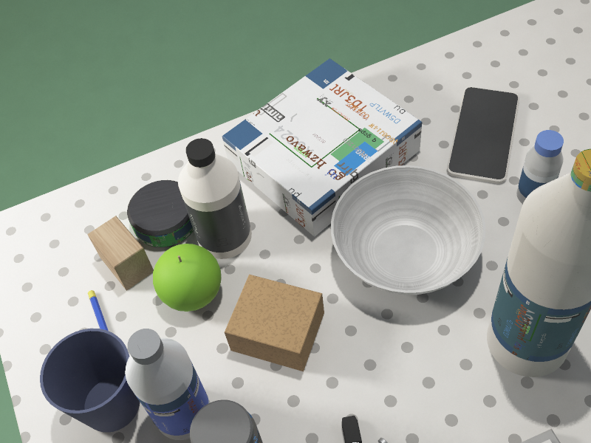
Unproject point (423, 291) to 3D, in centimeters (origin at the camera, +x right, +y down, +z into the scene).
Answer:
(13.8, 7.5, 82.0)

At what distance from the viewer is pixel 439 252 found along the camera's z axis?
90.6 centimetres

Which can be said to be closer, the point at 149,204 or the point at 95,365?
the point at 95,365

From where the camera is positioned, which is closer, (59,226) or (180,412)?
(180,412)

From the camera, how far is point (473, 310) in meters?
0.865

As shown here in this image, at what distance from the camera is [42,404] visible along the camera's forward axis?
84.4cm

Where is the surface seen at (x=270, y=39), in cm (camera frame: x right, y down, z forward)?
(-7.1, -52.4, 218.8)

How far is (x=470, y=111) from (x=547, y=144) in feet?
0.598

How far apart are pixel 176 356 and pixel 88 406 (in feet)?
0.604

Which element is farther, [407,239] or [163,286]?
[407,239]

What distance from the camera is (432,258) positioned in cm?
90.4

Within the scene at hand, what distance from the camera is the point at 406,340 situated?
0.851 meters

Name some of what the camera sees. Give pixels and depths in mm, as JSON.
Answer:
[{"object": "bowl", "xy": [408, 229], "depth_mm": 929}, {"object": "box", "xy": [320, 142], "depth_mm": 950}, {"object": "bottle", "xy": [214, 201], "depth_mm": 836}, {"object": "phone", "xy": [483, 135], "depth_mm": 998}]

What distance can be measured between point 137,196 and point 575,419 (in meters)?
0.567

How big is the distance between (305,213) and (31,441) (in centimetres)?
39.8

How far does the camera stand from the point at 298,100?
994mm

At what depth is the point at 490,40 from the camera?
110.7 cm

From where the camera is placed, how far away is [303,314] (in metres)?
0.826
